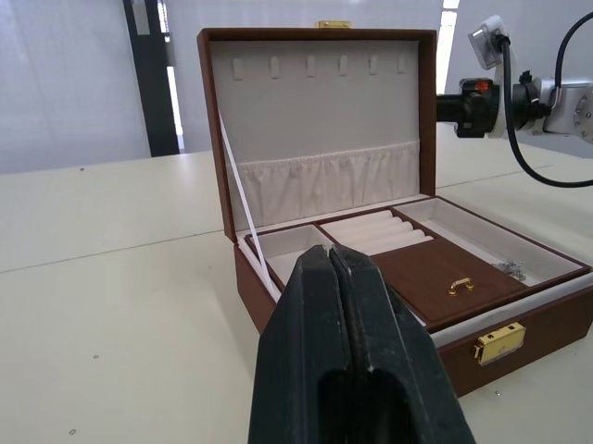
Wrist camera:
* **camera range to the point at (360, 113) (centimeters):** 35.1
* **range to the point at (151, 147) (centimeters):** 90.2
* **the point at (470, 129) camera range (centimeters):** 39.6
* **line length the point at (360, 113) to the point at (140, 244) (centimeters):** 27.4
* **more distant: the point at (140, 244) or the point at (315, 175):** point at (140, 244)
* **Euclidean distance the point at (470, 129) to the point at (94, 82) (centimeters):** 79.6
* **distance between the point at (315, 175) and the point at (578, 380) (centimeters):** 24.4
